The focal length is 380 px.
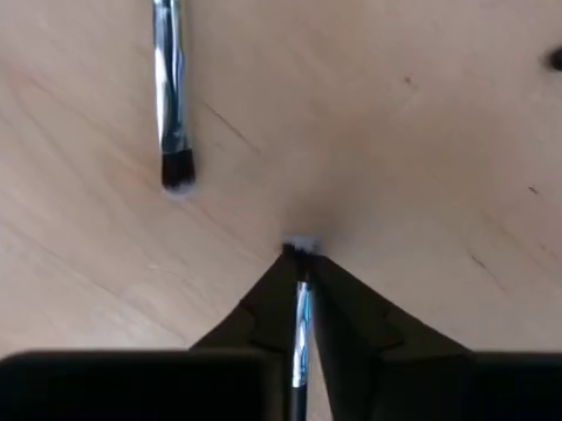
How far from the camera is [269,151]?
99 mm

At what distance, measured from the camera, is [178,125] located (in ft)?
0.311

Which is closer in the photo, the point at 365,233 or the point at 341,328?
the point at 341,328

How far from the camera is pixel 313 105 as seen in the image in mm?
94

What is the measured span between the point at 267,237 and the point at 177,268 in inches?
1.17

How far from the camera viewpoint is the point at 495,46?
0.289ft

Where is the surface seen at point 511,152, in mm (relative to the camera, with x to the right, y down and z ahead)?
(59, -15, 99)

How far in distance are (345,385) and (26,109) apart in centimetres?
10.1

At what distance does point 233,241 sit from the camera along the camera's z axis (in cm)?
11.1

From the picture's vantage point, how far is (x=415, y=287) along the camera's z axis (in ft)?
0.383

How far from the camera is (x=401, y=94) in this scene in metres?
0.093

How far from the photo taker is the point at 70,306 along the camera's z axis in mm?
122

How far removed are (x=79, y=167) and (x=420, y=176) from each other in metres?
0.092

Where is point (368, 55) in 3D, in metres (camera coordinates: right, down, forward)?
(0.021, -0.037, 0.089)

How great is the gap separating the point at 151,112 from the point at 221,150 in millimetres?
20

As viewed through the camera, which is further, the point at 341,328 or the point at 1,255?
the point at 1,255
